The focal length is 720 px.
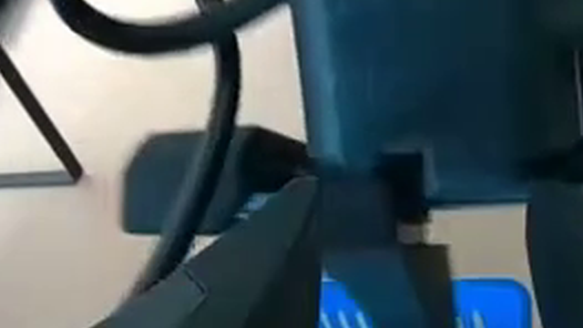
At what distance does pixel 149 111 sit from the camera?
0.481m

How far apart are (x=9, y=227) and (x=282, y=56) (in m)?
0.194

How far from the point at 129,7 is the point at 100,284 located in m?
0.283

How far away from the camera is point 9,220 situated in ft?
1.473

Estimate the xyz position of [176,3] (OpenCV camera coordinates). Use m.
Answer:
(-0.091, -0.129, 0.574)

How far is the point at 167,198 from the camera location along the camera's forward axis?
7.31 inches

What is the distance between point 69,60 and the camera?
1.845 feet

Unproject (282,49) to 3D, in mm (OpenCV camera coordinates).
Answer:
(-5, -78, 482)

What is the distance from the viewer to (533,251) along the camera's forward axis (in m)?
0.101

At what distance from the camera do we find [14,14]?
659 mm

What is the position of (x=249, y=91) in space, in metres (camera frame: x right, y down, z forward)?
(-0.026, -0.047, 0.460)

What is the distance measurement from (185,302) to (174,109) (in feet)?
1.346

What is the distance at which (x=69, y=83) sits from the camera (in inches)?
21.29

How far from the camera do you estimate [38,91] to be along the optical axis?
54.5cm

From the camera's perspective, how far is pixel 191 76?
19.38 inches
